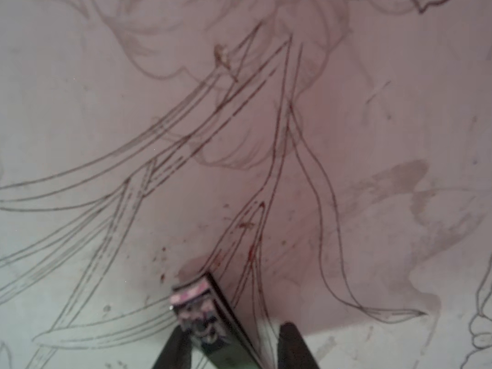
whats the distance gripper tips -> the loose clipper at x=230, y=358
Straight-line range from the fingertips to the loose clipper at x=230, y=358: 6 millimeters.
